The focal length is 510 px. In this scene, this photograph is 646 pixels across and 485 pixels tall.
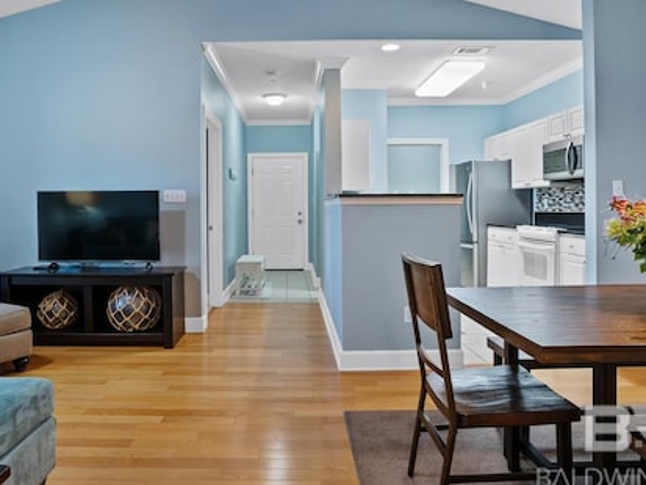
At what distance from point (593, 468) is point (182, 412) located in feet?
6.44

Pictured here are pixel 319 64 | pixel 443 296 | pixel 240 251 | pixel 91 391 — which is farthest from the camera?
pixel 240 251

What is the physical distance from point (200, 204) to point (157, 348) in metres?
1.24

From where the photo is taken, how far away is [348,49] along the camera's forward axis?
4.41 meters

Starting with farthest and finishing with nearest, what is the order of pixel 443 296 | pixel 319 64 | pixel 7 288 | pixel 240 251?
pixel 240 251 → pixel 319 64 → pixel 7 288 → pixel 443 296

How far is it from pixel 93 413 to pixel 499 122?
6123 millimetres

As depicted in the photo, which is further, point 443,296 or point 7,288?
point 7,288

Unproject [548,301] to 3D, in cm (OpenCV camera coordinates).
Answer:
(87, 22, 206)

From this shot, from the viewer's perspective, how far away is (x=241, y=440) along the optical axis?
2493mm

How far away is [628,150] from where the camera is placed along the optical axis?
3539mm

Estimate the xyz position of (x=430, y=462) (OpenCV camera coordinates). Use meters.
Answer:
(0.46, 0.94, 2.30)

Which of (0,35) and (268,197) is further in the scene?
(268,197)

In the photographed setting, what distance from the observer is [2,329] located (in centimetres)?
324

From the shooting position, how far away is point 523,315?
1.80 m

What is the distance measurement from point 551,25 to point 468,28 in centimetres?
70

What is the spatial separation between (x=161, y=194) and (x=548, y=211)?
13.1 feet

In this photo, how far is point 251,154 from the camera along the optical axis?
26.8 ft

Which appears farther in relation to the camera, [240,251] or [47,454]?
[240,251]

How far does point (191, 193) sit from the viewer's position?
4.35 m

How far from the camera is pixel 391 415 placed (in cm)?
279

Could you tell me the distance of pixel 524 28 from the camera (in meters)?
4.32

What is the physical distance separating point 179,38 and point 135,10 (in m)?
0.45

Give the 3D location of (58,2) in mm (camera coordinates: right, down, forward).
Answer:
(-2272, -2063, 4146)
